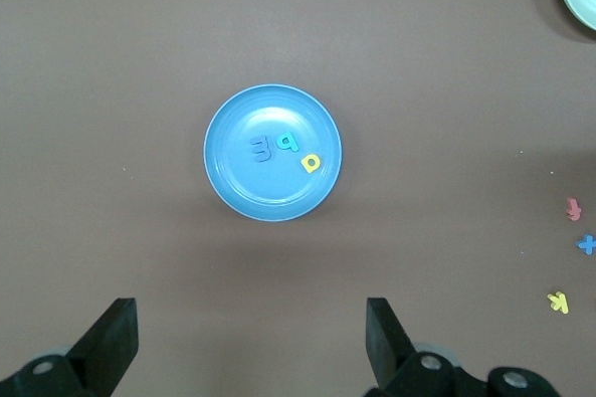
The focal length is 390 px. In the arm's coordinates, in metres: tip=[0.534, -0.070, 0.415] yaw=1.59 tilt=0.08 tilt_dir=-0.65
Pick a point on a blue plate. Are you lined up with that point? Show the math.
Blue plate: at (272, 143)
Going straight down, the gripper lands at: (283, 161)
Offset right in the image ≈ -0.014 m
Offset up in the image ≈ 0.027 m
Image right, in the arm's axes = (cos(yaw), sin(yaw)) = (cos(1.59), sin(1.59)) = (-0.019, 1.000)
Image up, in the arm's axes = (-sin(yaw), cos(yaw)) = (-1.000, -0.019)
Move = offset right × image right + offset up × image up = -0.014 × (-0.019, 1.000) + 0.027 × (-1.000, -0.019) = (-0.027, -0.015) m
Goal = tip + move = (0.534, -0.070) + (-0.027, -0.015) = (0.507, -0.085) m
Length of the move = √((-0.027)² + (-0.015)²) = 0.031 m
Lined up (within 0.02 m)? 0.031 ≥ 0.02, so no
